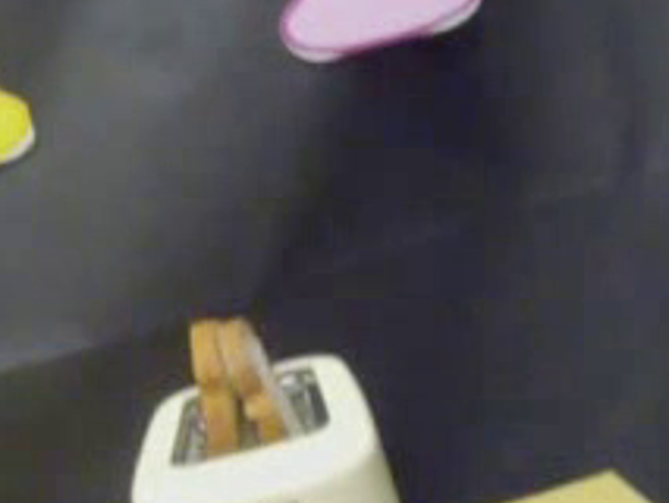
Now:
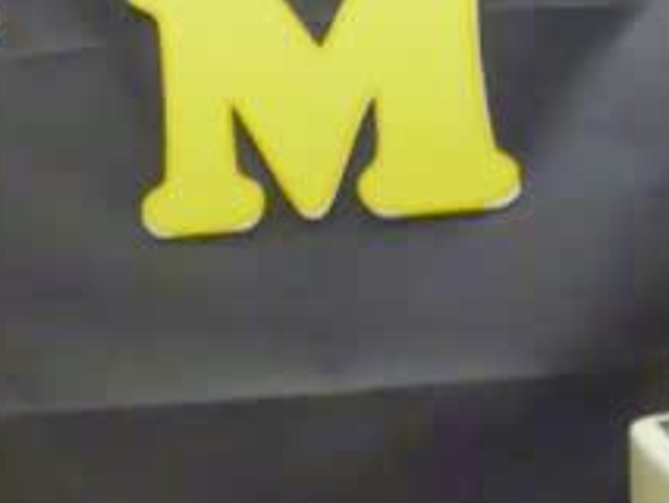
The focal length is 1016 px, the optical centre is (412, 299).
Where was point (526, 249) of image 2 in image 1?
[56, 201]
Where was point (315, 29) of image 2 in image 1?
out of view
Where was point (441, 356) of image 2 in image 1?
out of view
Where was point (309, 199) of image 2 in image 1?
out of view
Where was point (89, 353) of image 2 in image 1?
out of view
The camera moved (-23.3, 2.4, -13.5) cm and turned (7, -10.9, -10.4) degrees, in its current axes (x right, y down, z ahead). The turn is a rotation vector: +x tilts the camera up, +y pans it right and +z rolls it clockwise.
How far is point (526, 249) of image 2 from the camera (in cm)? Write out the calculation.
In image 1: (56, 201)
Lens distortion: too large to triangulate
Depth ≈ 93.5 cm
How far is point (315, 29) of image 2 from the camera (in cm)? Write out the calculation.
In image 1: out of view, so can't triangulate
Depth ≈ 93.5 cm
